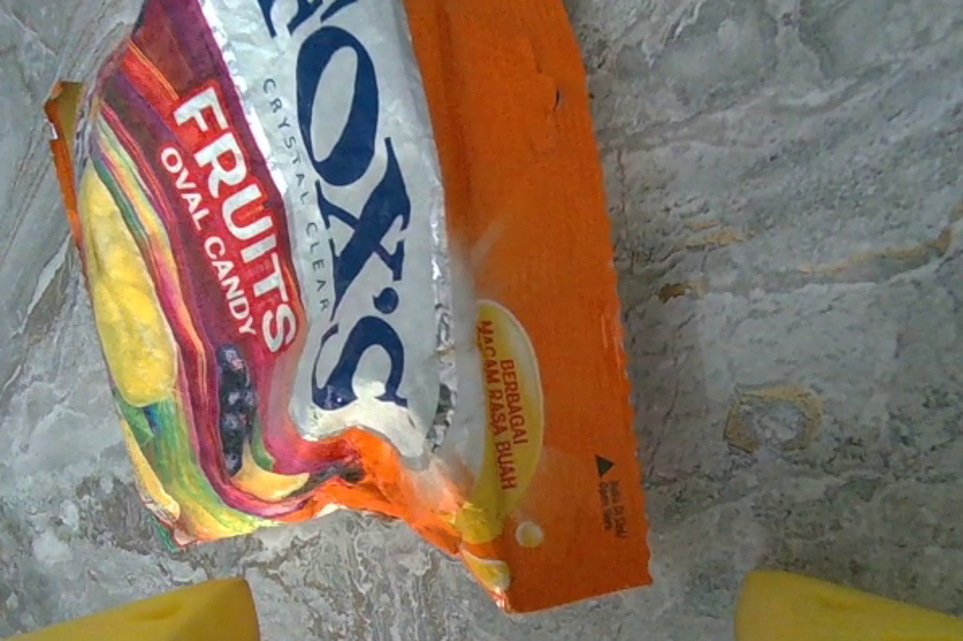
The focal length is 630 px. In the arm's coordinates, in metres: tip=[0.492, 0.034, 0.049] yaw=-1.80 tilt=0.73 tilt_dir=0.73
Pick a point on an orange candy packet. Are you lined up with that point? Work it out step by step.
Orange candy packet: at (343, 270)
Going straight down, the gripper lands at: (588, 551)
Error right in the image ≈ -0.020 m
Error up in the image ≈ 0.051 m
Image right, in the arm's axes = (cos(yaw), sin(yaw)) = (cos(-1.80), sin(-1.80)) = (-0.227, -0.974)
Image up, in the arm's axes = (-sin(yaw), cos(yaw)) = (0.974, -0.227)
Move = error right × image right + error up × image up = -0.020 × (-0.227, -0.974) + 0.051 × (0.974, -0.227) = (0.054, 0.008) m
New position = tip + move = (0.492, 0.034) + (0.054, 0.008) = (0.546, 0.042) m
Distance to move = √(0.054² + 0.008²) = 0.055 m
Lined up (within 0.02 m)? 0.055 ≥ 0.02, so no
